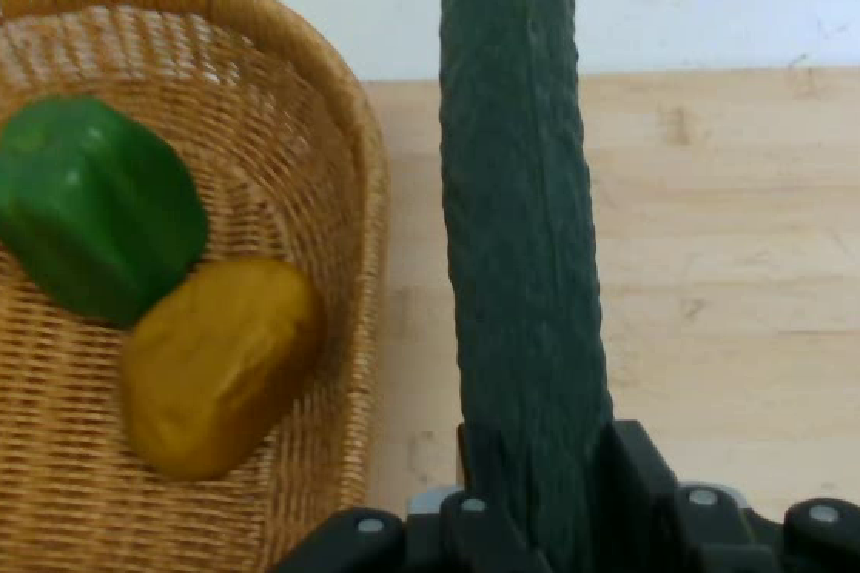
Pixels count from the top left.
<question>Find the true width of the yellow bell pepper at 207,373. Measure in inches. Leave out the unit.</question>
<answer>2.5</answer>
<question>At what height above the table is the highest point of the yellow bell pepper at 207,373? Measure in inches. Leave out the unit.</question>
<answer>2.3</answer>
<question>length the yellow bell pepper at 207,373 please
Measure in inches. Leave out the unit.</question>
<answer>3.5</answer>
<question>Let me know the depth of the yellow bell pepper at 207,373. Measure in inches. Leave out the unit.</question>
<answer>13.2</answer>
